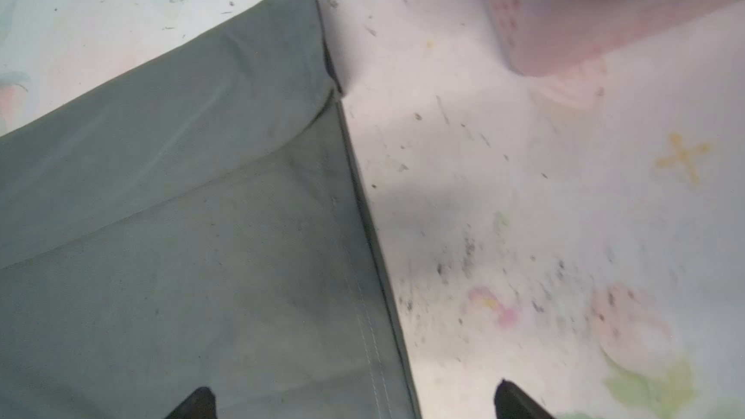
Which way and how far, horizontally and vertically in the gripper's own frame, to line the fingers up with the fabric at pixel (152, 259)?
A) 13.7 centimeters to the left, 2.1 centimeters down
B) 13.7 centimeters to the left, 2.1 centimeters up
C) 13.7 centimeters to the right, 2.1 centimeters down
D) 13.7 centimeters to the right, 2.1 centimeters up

A

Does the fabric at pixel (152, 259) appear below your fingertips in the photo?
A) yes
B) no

B

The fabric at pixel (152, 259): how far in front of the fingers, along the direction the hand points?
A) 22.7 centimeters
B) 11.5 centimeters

B

